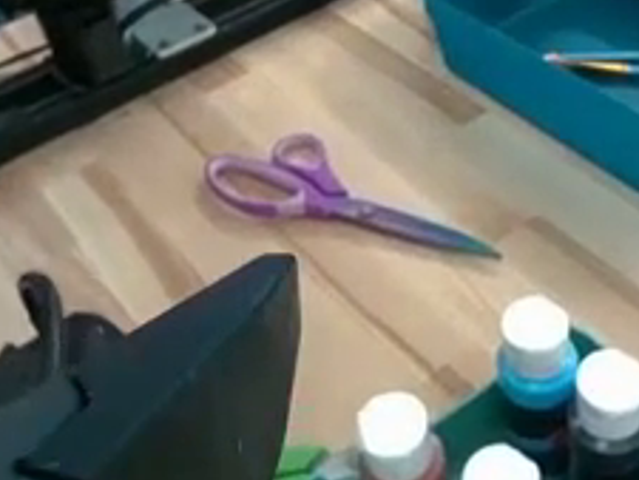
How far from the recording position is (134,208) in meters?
0.623

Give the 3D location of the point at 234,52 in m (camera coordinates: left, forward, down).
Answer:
(0.065, 0.733, -0.148)

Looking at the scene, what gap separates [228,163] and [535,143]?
0.203m

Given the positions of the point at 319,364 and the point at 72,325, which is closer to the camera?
the point at 72,325

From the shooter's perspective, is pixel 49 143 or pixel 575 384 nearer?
pixel 575 384

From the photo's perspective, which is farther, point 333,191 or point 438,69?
point 438,69

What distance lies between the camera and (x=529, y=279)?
0.514m

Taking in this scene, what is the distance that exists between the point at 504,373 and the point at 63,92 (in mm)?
442

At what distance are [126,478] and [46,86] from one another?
2.270 ft

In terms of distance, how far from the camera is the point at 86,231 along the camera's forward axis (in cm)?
61.6

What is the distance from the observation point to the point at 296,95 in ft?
2.229

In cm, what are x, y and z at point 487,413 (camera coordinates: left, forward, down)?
(-7.7, 42.6, 7.9)

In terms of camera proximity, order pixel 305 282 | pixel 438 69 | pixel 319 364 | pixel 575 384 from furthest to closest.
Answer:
pixel 438 69 > pixel 305 282 > pixel 319 364 > pixel 575 384

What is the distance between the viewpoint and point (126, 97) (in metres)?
0.708

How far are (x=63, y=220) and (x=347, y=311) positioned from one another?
8.36 inches

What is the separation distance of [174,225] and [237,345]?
0.526 m

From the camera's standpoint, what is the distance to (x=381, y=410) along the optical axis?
354 millimetres

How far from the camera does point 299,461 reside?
46.0cm

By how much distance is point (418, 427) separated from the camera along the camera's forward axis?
34.6cm

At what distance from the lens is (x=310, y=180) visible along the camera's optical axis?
595 mm

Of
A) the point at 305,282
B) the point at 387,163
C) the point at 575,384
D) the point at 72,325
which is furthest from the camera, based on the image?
the point at 387,163

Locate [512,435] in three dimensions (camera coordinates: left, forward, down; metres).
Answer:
(-0.085, 0.404, 0.085)

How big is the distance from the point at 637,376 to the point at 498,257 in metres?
0.192
